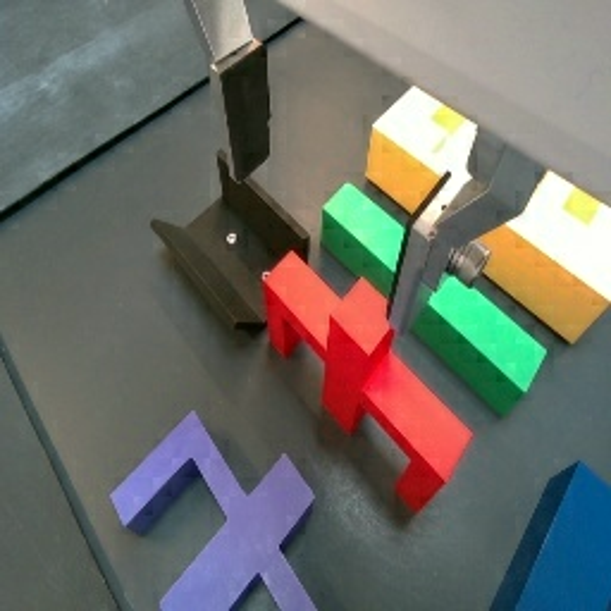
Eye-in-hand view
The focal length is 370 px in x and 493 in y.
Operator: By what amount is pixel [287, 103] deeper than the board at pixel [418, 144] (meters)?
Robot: 0.115 metres
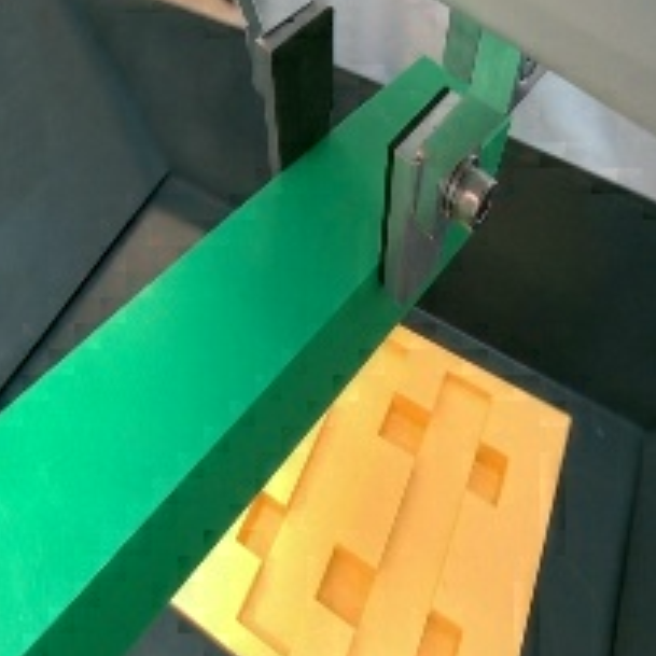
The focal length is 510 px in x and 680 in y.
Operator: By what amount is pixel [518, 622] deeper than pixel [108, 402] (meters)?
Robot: 0.223 metres
